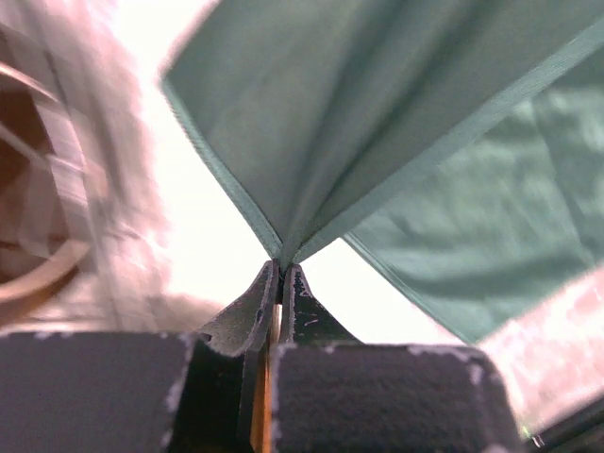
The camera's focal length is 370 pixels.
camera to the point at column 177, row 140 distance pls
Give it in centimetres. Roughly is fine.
Somewhere near 24 centimetres.
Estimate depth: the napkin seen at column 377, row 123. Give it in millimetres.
164 millimetres, roughly.
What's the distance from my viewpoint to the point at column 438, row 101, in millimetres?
The depth is 164 millimetres.
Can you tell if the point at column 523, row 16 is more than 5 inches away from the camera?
yes
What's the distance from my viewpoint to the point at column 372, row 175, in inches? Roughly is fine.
7 inches or so.
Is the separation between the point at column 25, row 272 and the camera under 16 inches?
yes
